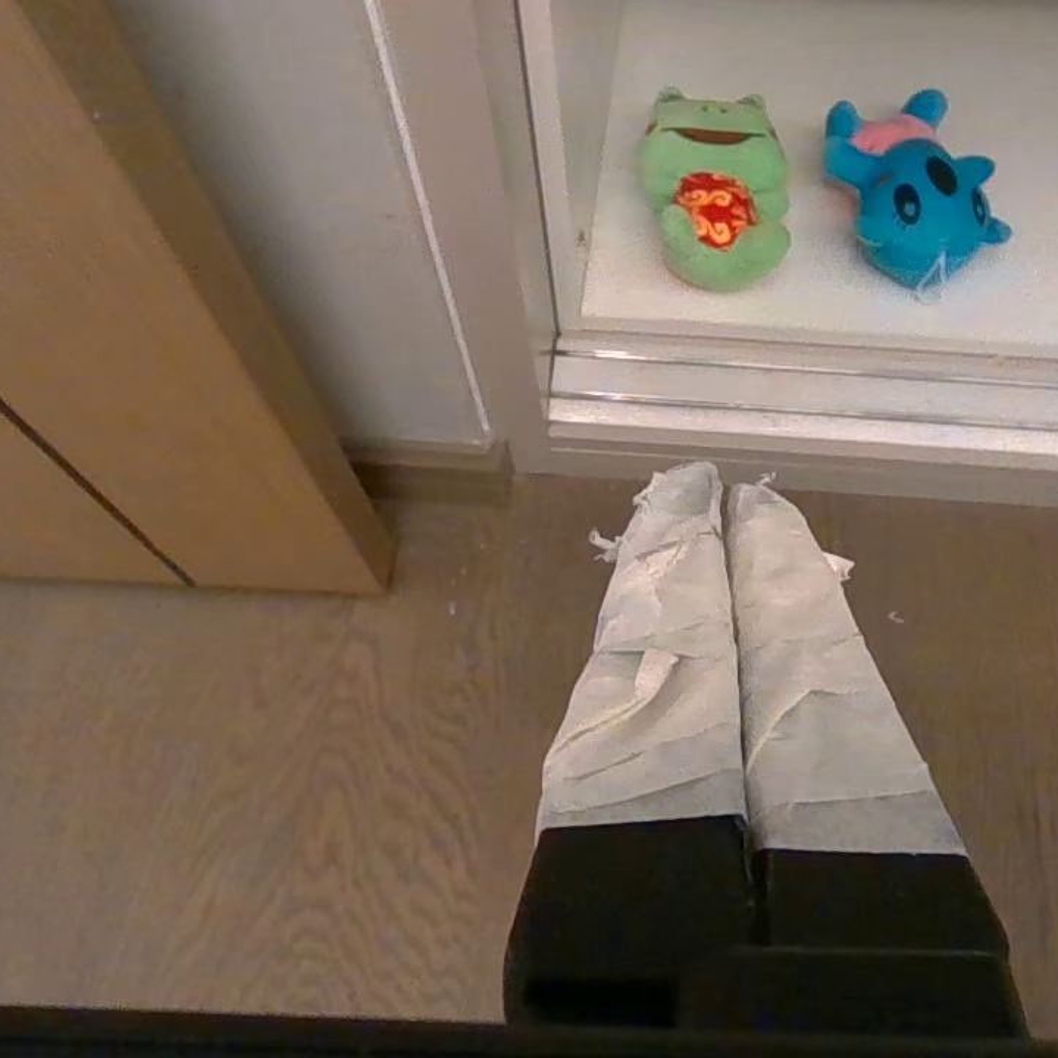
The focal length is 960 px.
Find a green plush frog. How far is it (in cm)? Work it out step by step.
Pixel: (710, 156)
Edges: (709, 100), (718, 289)
Size in the image = √((718 - 709)² + (289 - 100)²) = 189 px
Actual size ≈ 16.0 cm
Distance = focal length × actual size / size in the image = 960 × 16.0 / 189 = 81.3 cm
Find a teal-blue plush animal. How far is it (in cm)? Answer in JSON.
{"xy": [925, 215], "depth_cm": 73.0}
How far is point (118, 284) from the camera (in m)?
0.420
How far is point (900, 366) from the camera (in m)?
0.775
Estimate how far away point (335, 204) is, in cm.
52.7
